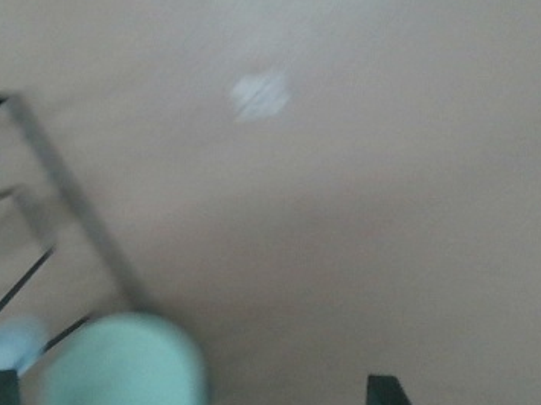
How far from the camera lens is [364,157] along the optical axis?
35.3 cm

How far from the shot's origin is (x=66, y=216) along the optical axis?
35.5 cm

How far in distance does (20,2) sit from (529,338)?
36.7 cm

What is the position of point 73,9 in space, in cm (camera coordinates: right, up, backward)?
(-11.6, 11.4, -33.7)

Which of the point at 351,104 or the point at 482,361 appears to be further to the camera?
the point at 482,361

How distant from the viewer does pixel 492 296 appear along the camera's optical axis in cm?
36.6

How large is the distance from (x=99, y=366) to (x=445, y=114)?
243 millimetres

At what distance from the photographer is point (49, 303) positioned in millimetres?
362

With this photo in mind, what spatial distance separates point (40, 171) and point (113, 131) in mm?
51

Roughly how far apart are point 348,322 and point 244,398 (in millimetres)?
81

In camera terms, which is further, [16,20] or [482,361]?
[482,361]

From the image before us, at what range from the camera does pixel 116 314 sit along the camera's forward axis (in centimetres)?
36.4

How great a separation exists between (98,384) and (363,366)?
16.0 centimetres

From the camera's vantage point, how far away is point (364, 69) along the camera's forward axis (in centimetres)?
34.5

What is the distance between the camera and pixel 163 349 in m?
0.340

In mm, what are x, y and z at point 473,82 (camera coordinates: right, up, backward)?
(118, 70, -347)

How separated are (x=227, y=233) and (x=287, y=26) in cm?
12.8

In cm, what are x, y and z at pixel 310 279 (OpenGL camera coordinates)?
(2.4, -4.6, -36.3)

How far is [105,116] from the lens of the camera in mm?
347

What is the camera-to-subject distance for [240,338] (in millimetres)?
368
